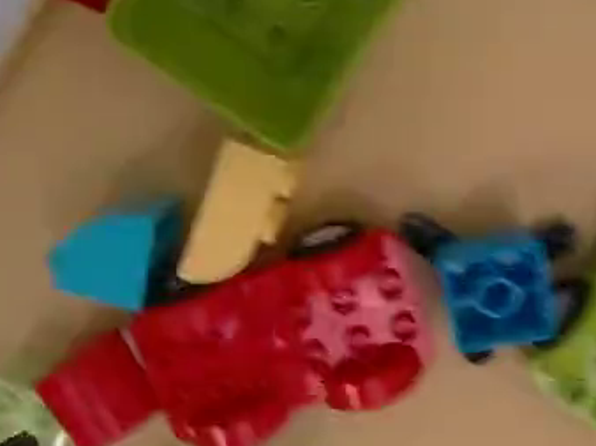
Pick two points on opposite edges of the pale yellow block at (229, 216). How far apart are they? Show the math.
Physical size ≈ 2.6 cm
Endpoints: (199, 206), (277, 234)
Size in pixels = sqrt((277 - 199)^2 + (234 - 206)^2) = 83 px
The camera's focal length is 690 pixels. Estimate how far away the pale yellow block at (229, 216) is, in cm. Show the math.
Distance from the camera = focal length * physical size / size in pixels = 690 * 2.6 / 83 = 21.6 cm
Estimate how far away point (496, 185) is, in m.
0.236
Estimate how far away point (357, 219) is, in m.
0.243
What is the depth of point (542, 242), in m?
0.234
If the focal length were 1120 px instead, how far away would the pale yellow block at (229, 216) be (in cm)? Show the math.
Distance from the camera = focal length * physical size / size in pixels = 1120 * 2.6 / 83 = 35.1 cm
